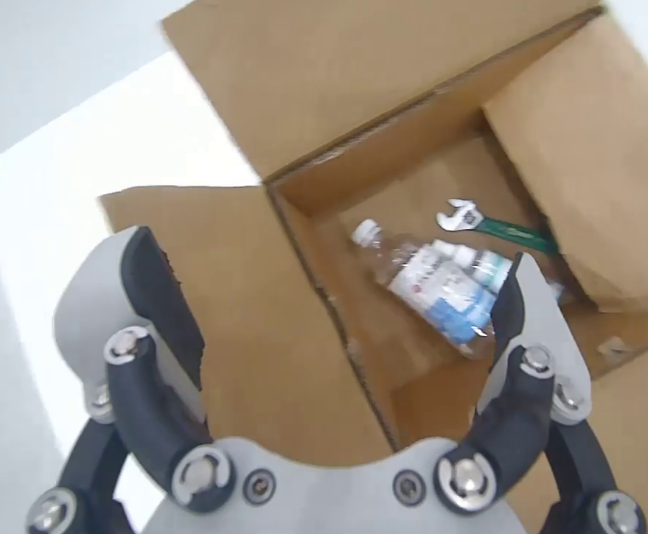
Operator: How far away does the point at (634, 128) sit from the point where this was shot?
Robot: 9.2 in
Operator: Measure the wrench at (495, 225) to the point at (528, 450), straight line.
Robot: 13.3 in
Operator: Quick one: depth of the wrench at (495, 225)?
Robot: 14.2 in
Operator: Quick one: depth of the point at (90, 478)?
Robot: 3.0 in
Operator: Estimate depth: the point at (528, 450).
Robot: 2.6 in
